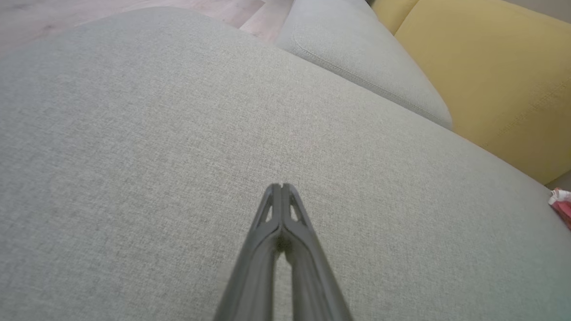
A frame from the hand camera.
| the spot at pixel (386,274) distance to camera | 0.179 metres |
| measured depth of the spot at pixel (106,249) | 0.125 metres |
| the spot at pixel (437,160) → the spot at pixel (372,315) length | 0.243 metres |
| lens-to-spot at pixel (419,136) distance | 0.358 metres |
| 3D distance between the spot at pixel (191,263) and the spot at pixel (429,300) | 0.181 metres |
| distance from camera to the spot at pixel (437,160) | 0.320 metres |
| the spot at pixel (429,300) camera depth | 0.179 metres |
